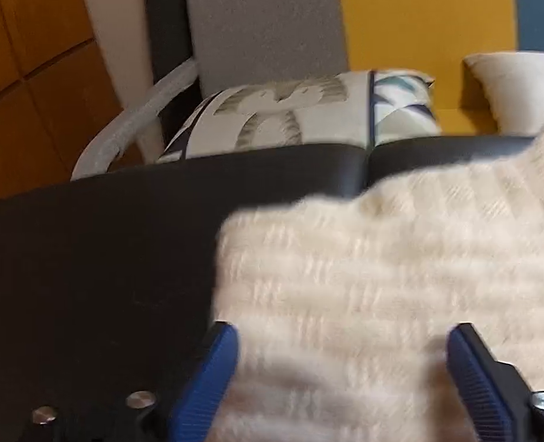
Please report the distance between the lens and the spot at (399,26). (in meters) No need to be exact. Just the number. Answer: 0.67
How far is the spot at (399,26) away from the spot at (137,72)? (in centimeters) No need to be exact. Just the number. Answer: 96
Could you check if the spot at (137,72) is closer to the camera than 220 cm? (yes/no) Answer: Yes
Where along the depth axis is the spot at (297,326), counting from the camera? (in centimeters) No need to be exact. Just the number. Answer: 15
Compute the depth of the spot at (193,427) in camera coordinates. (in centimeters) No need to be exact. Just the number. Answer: 8
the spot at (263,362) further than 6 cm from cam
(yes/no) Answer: Yes
